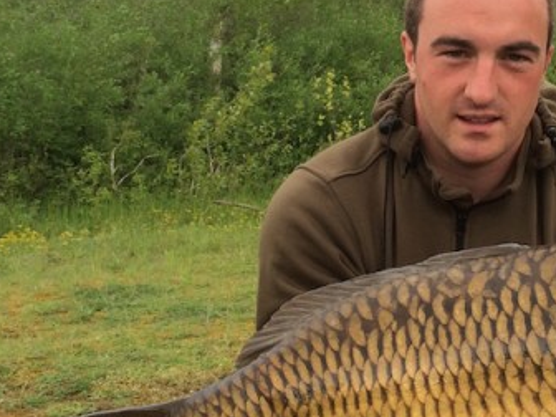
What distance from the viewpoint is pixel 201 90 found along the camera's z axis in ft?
31.3

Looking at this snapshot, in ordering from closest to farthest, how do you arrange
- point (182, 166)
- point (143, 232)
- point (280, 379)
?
point (280, 379)
point (143, 232)
point (182, 166)

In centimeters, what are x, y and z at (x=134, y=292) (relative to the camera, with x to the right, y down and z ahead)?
(-70, 41, 500)

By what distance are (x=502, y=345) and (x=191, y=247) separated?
4878mm

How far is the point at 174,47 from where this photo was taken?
967 cm

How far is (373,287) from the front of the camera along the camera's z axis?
139 cm

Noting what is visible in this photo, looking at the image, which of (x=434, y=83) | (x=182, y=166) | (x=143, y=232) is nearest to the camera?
(x=434, y=83)

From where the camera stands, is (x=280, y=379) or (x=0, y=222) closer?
(x=280, y=379)

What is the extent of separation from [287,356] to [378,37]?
9.44 m

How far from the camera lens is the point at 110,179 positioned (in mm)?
8316

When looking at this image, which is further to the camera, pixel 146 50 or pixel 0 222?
pixel 146 50

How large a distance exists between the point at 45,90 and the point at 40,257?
271 centimetres

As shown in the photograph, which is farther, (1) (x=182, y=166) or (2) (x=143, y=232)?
(1) (x=182, y=166)

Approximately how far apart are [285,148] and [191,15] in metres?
1.88

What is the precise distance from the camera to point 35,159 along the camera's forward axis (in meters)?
8.41

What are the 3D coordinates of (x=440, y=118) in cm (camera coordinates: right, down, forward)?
(28, -16, 166)

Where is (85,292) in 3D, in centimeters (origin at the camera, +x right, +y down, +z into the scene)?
(-94, 41, 503)

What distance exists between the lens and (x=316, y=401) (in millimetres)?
1360

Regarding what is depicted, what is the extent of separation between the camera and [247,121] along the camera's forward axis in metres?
8.81

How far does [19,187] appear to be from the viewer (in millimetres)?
8298

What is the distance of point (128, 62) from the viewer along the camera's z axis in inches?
366

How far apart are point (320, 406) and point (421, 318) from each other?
19cm

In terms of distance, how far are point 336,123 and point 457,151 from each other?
766 centimetres
